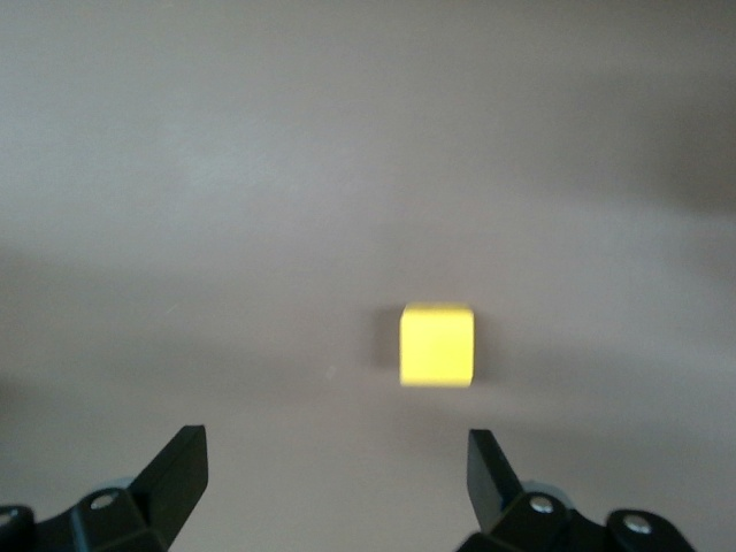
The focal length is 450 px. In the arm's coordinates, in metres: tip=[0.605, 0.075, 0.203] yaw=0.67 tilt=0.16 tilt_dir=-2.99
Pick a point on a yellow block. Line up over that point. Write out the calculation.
Yellow block: pixel (438, 346)
Spot straight below the gripper: (390, 342)
Error right in the image ≈ 0.038 m
Error up in the image ≈ 0.008 m
Image right, in the arm's axes = (cos(yaw), sin(yaw)) = (cos(0.67), sin(0.67)) = (0.784, 0.621)
Image up, in the arm's axes = (-sin(yaw), cos(yaw)) = (-0.621, 0.784)
Move = error right * image right + error up * image up = 0.038 * (0.784, 0.621) + 0.008 * (-0.621, 0.784) = (0.025, 0.030) m
New position = tip + move = (0.605, 0.075) + (0.025, 0.030) = (0.630, 0.105) m
Length of the move = sqrt(0.025^2 + 0.030^2) = 0.039 m
Already lined up (within 0.02 m)? 0.039 >= 0.02, so no
